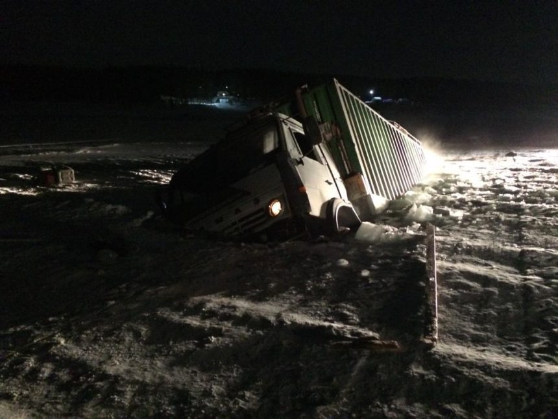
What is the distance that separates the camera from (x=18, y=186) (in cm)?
1111

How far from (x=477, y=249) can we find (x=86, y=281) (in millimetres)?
4797

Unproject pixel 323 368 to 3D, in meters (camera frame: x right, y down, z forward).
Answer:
(0.32, 1.14, 3.48)

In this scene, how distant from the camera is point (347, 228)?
6996mm

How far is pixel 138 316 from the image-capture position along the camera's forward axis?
4.49 metres

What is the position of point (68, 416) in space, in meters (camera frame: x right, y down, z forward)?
(-1.33, 1.31, 3.06)

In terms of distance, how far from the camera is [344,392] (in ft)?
10.5

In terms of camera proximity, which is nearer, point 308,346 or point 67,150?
point 308,346

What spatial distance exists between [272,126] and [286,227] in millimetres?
1626

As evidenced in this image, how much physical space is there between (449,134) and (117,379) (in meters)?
40.2

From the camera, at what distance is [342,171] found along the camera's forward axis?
8.49 m

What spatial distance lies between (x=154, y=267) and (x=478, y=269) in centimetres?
378

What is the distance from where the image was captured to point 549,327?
13.0 ft

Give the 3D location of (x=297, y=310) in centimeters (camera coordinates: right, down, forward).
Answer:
(17, 94, 449)

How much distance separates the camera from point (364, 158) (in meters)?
8.95

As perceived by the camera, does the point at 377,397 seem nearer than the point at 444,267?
Yes

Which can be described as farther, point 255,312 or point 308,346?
point 255,312

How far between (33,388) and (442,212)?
701 centimetres

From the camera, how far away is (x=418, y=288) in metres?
4.90

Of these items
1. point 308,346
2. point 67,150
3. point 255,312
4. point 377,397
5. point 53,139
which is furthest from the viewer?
point 53,139

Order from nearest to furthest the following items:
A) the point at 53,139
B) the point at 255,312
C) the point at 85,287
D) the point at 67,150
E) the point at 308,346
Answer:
the point at 308,346, the point at 255,312, the point at 85,287, the point at 67,150, the point at 53,139

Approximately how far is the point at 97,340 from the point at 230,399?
4.95 feet

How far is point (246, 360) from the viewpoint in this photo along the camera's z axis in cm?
364
